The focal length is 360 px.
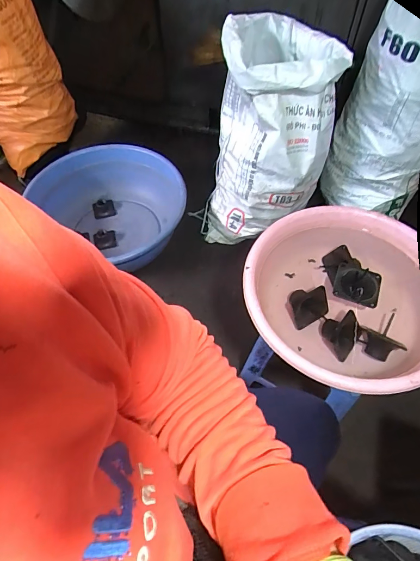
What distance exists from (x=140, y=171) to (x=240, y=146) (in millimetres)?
503

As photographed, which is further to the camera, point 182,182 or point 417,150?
point 182,182

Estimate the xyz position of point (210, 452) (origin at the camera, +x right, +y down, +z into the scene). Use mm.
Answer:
(0, 122, 253)

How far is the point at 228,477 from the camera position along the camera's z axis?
0.237m

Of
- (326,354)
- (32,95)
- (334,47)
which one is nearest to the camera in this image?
(326,354)

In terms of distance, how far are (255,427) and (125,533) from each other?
11.9 cm

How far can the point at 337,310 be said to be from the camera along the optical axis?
0.824 metres

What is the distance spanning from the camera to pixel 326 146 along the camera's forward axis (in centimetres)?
130.5

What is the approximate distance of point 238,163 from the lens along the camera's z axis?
51.06 inches

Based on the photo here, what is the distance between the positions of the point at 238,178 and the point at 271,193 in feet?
0.450

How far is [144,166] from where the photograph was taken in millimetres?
1568

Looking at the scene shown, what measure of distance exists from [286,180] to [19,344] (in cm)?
123.6

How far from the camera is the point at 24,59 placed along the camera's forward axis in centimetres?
128.6

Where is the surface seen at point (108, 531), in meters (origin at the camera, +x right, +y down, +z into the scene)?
(-0.047, 0.116, 0.165)

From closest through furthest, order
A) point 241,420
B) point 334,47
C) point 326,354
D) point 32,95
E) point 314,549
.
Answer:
point 314,549 → point 241,420 → point 326,354 → point 334,47 → point 32,95

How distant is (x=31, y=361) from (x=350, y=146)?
1502 mm

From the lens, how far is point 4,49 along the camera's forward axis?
123.4cm

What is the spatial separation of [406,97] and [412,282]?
2.272 ft

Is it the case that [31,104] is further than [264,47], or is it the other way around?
[31,104]

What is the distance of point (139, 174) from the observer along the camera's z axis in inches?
62.00

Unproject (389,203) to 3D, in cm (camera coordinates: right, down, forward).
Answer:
(72.8, -31.2, 144.4)

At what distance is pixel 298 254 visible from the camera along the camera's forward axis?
888 mm

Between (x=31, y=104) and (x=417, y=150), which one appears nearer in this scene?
(x=417, y=150)
